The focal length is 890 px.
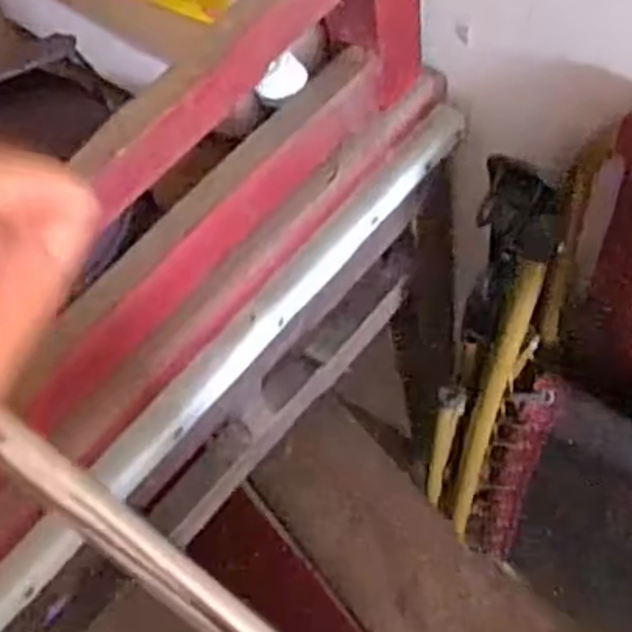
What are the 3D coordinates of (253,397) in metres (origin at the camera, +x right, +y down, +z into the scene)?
(-0.056, 0.076, 0.826)

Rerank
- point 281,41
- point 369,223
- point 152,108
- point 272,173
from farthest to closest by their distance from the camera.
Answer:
point 369,223 > point 272,173 > point 281,41 > point 152,108

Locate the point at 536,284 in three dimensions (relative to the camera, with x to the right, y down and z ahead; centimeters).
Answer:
(20.5, -2.9, 81.3)

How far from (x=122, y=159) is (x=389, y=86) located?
314 mm

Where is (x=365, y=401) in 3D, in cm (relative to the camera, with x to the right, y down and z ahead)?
(6.4, 10.8, 110.5)

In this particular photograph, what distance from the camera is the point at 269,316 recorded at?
0.750 meters

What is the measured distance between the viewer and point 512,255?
0.830 metres

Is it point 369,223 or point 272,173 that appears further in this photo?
point 369,223

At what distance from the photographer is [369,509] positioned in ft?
3.570

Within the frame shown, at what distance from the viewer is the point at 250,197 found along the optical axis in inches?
28.22

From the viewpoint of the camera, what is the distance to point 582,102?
784mm

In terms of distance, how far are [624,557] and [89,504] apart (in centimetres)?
83.5

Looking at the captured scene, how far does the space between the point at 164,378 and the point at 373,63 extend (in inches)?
12.50

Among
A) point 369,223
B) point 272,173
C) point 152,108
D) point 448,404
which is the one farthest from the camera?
point 448,404

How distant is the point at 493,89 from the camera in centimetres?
84.1

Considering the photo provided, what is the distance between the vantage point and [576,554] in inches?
43.08

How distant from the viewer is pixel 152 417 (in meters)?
0.699

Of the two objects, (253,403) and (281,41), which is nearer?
(281,41)

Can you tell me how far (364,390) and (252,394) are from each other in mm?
311

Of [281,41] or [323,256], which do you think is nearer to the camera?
[281,41]

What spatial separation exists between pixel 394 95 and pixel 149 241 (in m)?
0.278

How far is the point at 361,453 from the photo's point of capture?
43.36 inches

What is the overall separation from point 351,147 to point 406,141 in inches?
2.33
